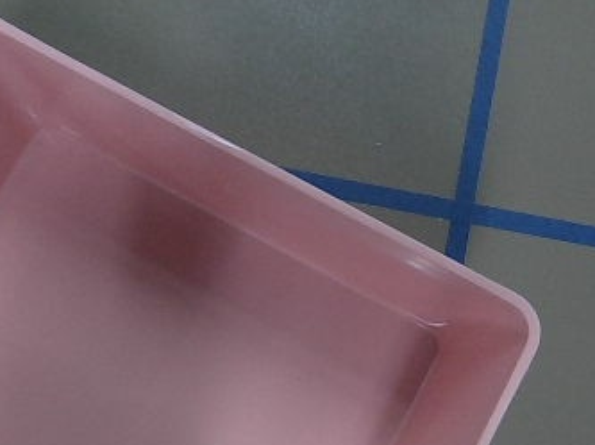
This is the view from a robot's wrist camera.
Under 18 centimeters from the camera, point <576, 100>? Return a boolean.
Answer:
False
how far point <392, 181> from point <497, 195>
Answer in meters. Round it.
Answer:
0.05 meters.
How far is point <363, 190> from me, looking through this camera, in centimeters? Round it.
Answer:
41 centimeters.
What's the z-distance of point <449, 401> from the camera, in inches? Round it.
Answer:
14 inches.
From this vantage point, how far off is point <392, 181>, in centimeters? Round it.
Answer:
41 centimeters.
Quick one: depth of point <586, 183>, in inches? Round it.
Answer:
16 inches.
